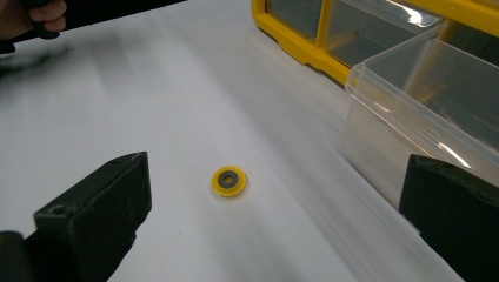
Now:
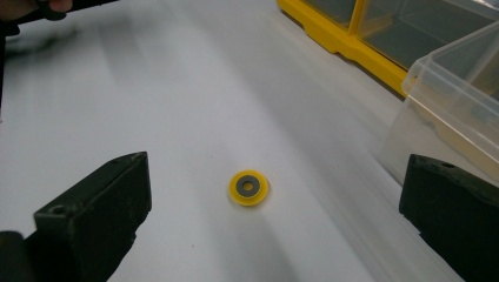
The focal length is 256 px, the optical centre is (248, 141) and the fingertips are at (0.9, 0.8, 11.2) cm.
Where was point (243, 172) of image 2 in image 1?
[224, 168]
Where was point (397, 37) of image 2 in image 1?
[358, 49]
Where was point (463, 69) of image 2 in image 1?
[397, 77]
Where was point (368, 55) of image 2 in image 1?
[334, 66]
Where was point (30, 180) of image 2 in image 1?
[27, 183]
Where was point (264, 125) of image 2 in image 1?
[242, 127]
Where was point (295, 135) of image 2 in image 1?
[270, 135]
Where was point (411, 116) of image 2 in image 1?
[365, 115]
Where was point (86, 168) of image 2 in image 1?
[81, 170]
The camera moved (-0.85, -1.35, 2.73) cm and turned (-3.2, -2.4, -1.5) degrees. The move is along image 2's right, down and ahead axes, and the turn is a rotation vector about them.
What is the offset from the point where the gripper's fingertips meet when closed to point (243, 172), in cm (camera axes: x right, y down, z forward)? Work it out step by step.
In image 1: (224, 168)
Lens distortion: small
Corrected for the turn = (224, 168) rotated by (3.2, 2.4, 1.5) degrees = (234, 153)
Disparity in y = 153 - 172 = -19 px
Pixels from centre = 153 - 141 = 12 px
Depth = (focal length * move down - pixels from centre * move ahead) / disparity = (256 * (-1.35) - 12 * 2.73) / (-19) = (-345.6 - 32.76) / (-19) = -378.36 / (-19) = 19.9 cm
Right of the camera = (x - centre x) * depth / focal length = (243 - 248) * 19.9 / 256 = -0.4 cm
Down from the camera = (y - centre y) * depth / focal length = (172 - 141) * 19.9 / 256 = 2.4 cm
Offset = (right, down, depth) - fingertips = (-0.4, 2.4, 19.9) - (0.9, 0.8, 11.2) = (-1.3, 1.6, 8.7) cm
If I closed now, would that point be between the fingertips? no
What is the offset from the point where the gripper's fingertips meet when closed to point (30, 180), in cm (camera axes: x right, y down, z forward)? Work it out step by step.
In image 1: (27, 183)
Lens distortion: small
Corrected for the turn = (27, 183) rotated by (3.2, 2.4, 1.5) degrees = (46, 162)
Disparity in y = 162 - 180 = -18 px
Pixels from centre = 162 - 141 = 21 px
Depth = (focal length * move down - pixels from centre * move ahead) / disparity = (256 * (-1.35) - 21 * 2.73) / (-18) = (-345.6 - 57.33) / (-18) = -402.93 / (-18) = 22.4 cm
Right of the camera ~ -19.3 cm
Down from the camera ~ 3.4 cm
Offset = (right, down, depth) - fingertips = (-19.3, 3.4, 22.4) - (0.9, 0.8, 11.2) = (-20.2, 2.6, 11.2) cm
If I closed now, would that point be between the fingertips? no
